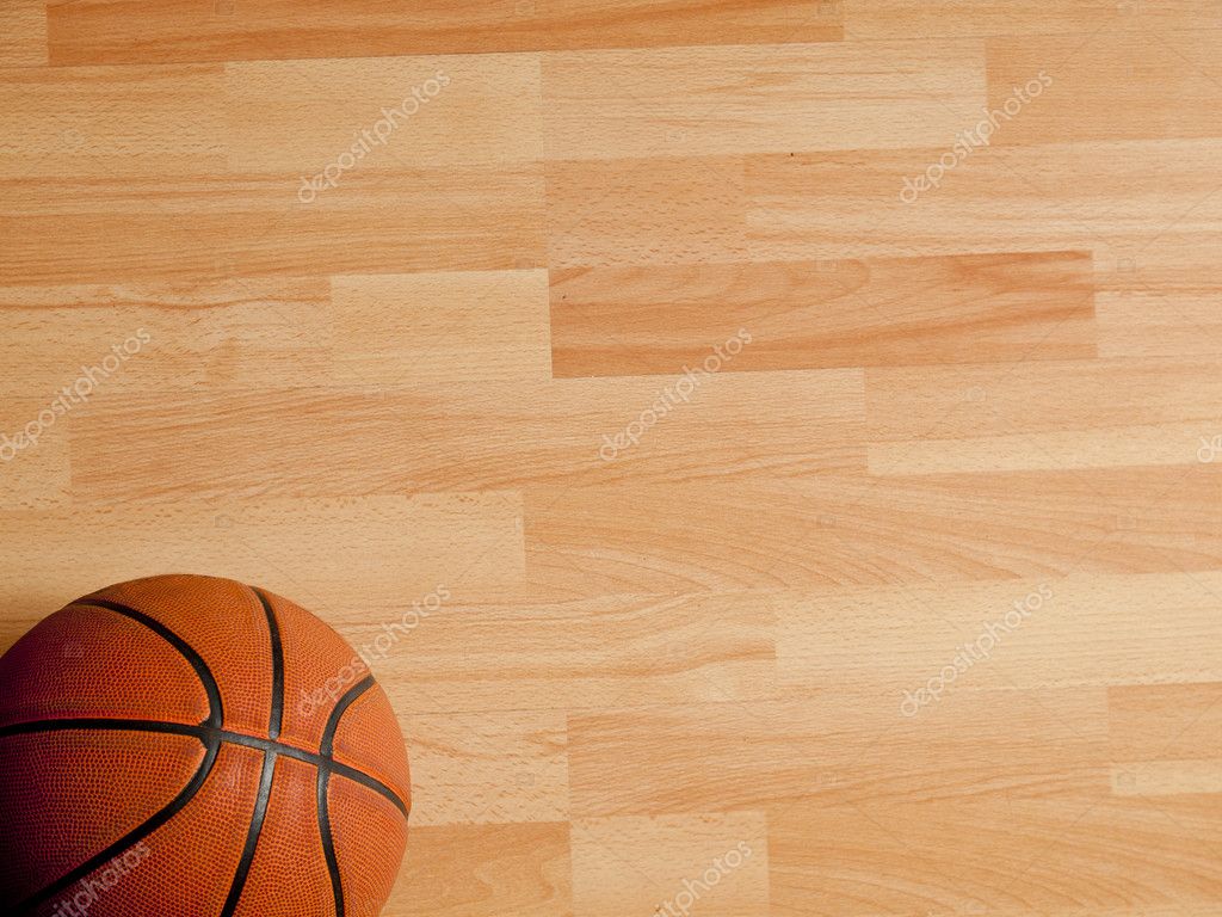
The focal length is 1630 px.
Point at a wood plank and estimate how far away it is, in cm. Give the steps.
Pixel: (463, 437)
Edge pixels: (72, 449), (861, 418)
Size in the image = √((861 − 72)² + (449 − 418)²) = 790 px
True size ≈ 49.0 cm
Distance from the camera = focal length × true size / size in the image = 1630 × 49.0 / 790 = 101.1 cm
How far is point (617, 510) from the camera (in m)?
1.012
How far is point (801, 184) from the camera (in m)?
1.032
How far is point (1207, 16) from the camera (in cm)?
104.4
